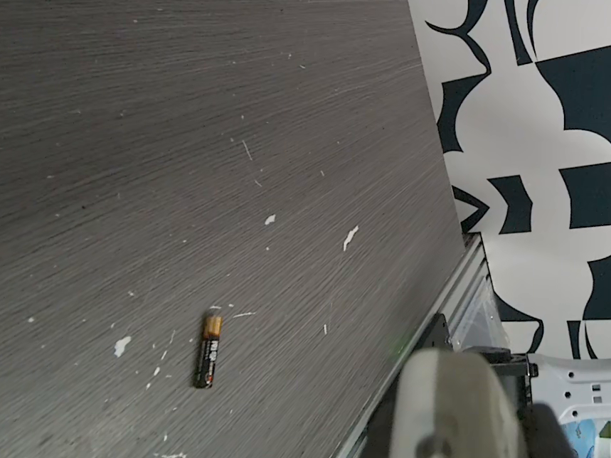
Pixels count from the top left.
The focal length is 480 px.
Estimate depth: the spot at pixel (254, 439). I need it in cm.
Roughly 41.0 centimetres from the viewpoint.
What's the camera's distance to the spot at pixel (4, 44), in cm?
Estimated at 29.7 centimetres.
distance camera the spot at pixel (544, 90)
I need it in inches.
Its depth is about 25.3 inches.
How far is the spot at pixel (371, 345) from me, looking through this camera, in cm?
Depth: 53.1 centimetres.
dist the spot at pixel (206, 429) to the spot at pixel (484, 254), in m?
I'd say 0.570 metres.
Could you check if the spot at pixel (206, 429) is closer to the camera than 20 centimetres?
No.
